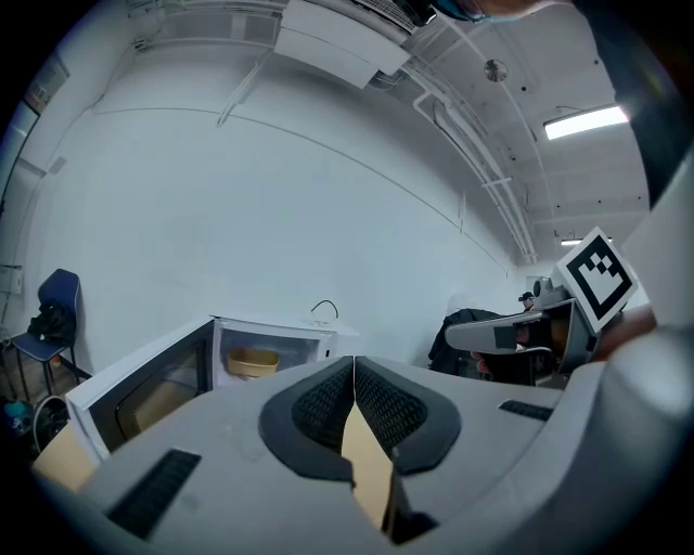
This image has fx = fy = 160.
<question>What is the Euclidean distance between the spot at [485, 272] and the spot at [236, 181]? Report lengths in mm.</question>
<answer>roughly 3294 mm</answer>
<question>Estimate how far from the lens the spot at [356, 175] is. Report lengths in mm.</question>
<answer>roughly 1113 mm</answer>
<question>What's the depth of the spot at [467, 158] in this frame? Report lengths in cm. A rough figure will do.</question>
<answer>roughly 130 cm</answer>
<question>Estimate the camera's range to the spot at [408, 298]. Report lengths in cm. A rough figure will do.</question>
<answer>roughly 138 cm</answer>
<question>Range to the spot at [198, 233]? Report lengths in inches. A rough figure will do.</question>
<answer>roughly 26 in</answer>
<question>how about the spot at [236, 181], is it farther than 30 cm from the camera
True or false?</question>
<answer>true</answer>
